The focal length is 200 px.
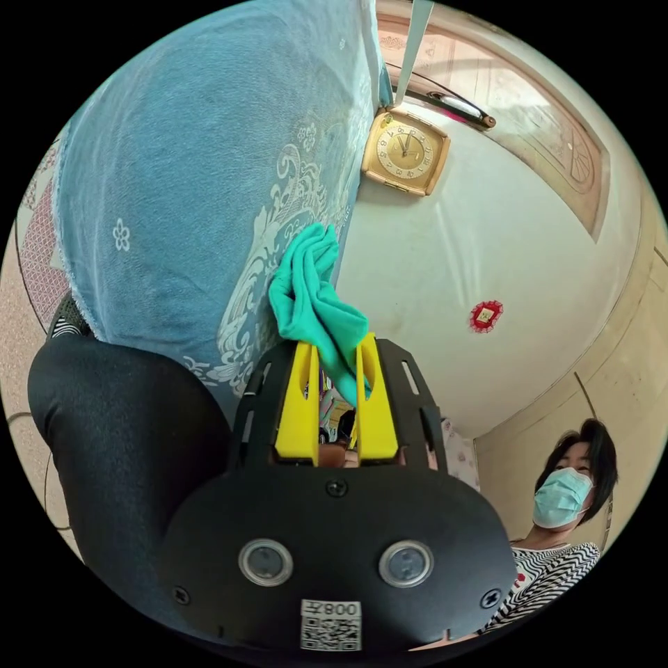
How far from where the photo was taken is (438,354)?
163.1 centimetres

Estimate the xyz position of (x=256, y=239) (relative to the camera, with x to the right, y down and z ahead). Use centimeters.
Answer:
(-8.2, -10.1, 17.4)

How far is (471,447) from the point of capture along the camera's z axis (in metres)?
2.69

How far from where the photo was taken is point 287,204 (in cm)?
21.8

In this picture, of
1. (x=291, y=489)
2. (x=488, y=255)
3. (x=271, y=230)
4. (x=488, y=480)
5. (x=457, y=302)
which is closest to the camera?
(x=291, y=489)

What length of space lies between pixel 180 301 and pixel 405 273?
1.29m

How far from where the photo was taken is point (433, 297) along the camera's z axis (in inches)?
50.77

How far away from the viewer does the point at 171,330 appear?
14.6cm

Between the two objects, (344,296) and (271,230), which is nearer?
(271,230)

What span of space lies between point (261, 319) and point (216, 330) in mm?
80

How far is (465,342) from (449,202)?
113.7 cm

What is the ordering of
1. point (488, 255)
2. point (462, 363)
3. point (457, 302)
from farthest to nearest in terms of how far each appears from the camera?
point (462, 363), point (457, 302), point (488, 255)

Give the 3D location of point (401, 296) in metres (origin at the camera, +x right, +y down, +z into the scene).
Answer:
(0.456, -0.307, 1.329)

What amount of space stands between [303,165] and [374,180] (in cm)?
93.4

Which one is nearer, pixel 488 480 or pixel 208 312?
pixel 208 312

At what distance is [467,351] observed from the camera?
1.55 m

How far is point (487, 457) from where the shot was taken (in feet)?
7.88

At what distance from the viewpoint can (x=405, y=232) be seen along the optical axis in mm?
1035

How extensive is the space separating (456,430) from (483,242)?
9.454 ft

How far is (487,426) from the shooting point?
2.49m

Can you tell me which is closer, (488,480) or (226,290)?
(226,290)

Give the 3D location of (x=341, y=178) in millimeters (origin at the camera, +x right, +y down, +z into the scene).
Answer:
(13, -492, 480)

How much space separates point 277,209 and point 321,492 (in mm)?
260
